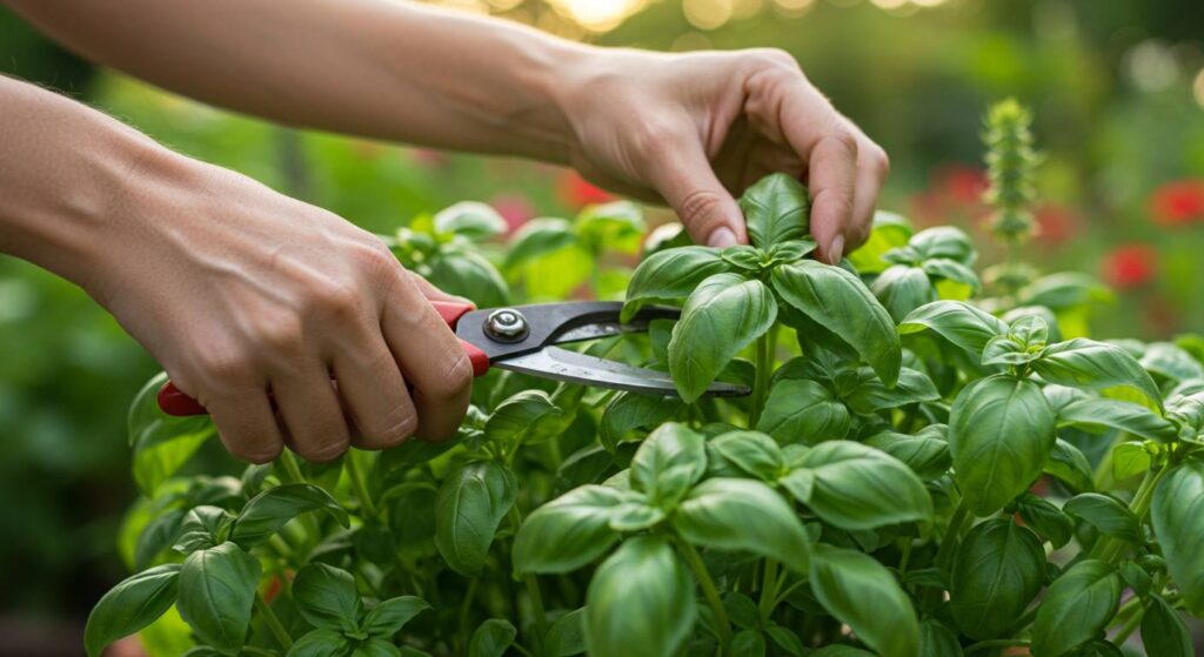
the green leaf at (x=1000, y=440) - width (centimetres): 3.3
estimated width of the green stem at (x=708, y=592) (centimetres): 0.5
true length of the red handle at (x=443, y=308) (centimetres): 11.3
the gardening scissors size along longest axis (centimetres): 22.0
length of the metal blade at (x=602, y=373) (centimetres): 9.3
